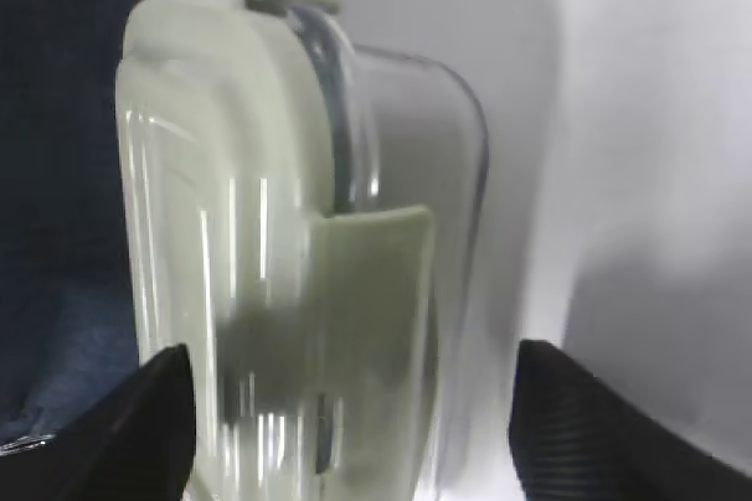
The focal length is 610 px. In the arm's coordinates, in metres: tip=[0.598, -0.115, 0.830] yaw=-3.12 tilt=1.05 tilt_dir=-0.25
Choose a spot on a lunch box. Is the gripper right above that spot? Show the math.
Lunch box: at (294, 292)
Where the gripper would land: (351, 383)
Gap right in the image ≈ 0.008 m, after correcting for the viewing angle (in raw pixels, the point is left of the landing spot)
Gap up in the image ≈ 0.023 m
Image right, in the arm's axes = (cos(yaw), sin(yaw)) = (cos(-3.12), sin(-3.12)) = (-1.000, -0.022)
Image up, in the arm's axes = (-sin(yaw), cos(yaw)) = (0.022, -1.000)
Move = gap right × image right + gap up × image up = 0.008 × (-1.000, -0.022) + 0.023 × (0.022, -1.000) = (-0.007, -0.023) m
New position = tip + move = (0.598, -0.115) + (-0.007, -0.023) = (0.591, -0.138) m
Distance to move = √((-0.007)² + (-0.023)²) = 0.024 m
Lined up (within 0.02 m)? 0.024 ≥ 0.02, so no
